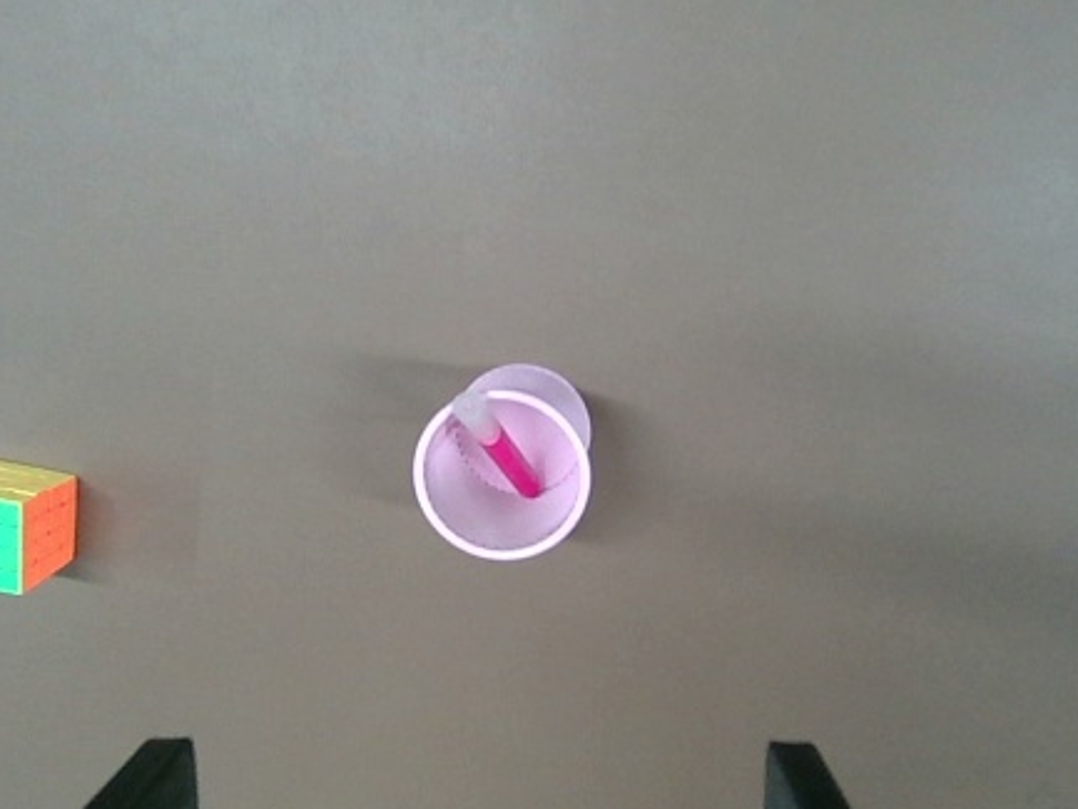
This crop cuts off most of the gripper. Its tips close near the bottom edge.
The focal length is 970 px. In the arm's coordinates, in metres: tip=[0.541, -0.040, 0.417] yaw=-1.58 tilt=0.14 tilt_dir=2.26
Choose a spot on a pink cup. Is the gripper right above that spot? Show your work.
Pink cup: pixel (464, 526)
Spot straight below the gripper: (601, 416)
Error right in the picture ≈ -0.070 m
Error up in the picture ≈ -0.047 m
Picture right, in the arm's axes = (cos(yaw), sin(yaw)) = (cos(-1.58), sin(-1.58)) = (-0.009, -1.000)
Picture up, in the arm's axes = (-sin(yaw), cos(yaw)) = (1.000, -0.009)
Move = error right * picture right + error up * picture up = -0.070 * (-0.009, -1.000) + (-0.047) * (1.000, -0.009) = (-0.046, 0.070) m
Goal = tip + move = (0.541, -0.040) + (-0.046, 0.070) = (0.495, 0.030) m
Length of the move = sqrt((-0.046)^2 + 0.070^2) = 0.084 m
Lined up (within 0.02 m)? 0.084 >= 0.02, so no
